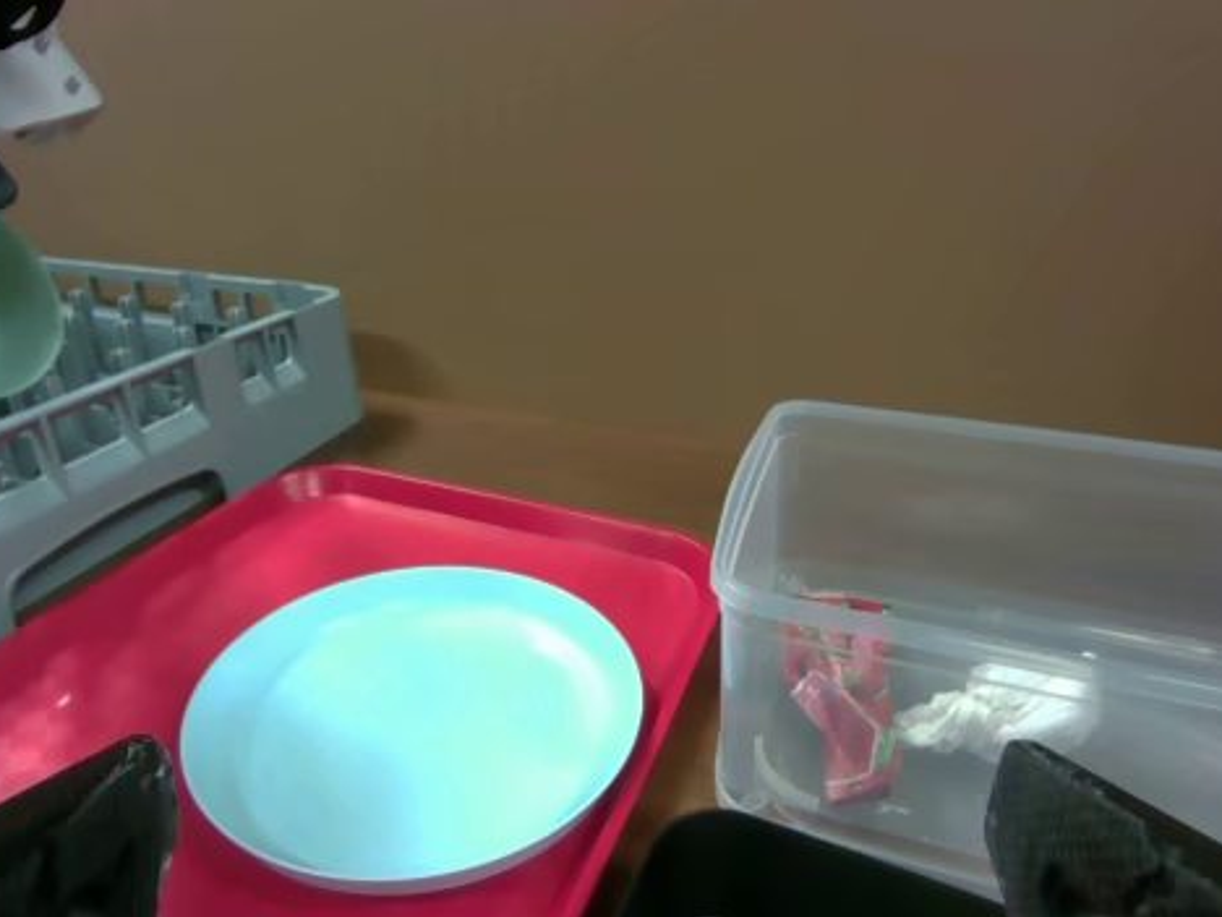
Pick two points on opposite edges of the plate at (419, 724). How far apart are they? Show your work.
Real span: about 17.9 cm
Edges: (181, 730), (638, 730)
Span in the image = 638 - 181 = 457 px
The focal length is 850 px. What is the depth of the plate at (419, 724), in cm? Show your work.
Depth = focal length * real span / span in the image = 850 * 17.9 / 457 = 33.3 cm
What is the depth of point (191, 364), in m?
0.502
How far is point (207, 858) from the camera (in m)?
0.299
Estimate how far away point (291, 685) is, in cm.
37.4
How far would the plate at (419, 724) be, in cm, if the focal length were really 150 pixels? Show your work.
Depth = focal length * real span / span in the image = 150 * 17.9 / 457 = 5.9 cm
